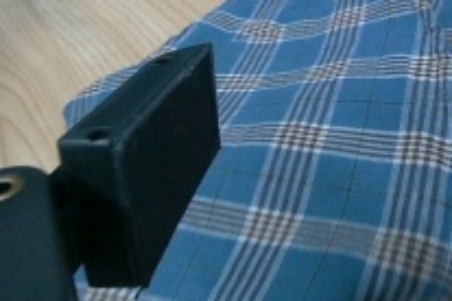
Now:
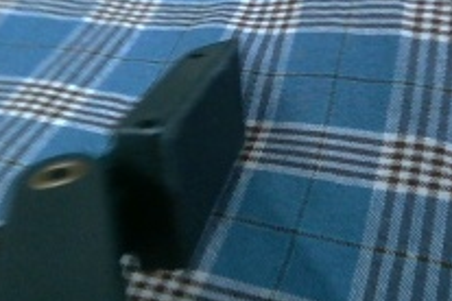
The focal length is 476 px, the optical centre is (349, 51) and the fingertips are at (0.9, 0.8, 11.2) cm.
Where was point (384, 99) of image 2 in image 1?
[398, 113]
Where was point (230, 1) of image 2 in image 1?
[305, 68]
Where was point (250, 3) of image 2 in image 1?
[317, 67]
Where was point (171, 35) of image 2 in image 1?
[269, 92]
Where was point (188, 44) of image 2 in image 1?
[280, 95]
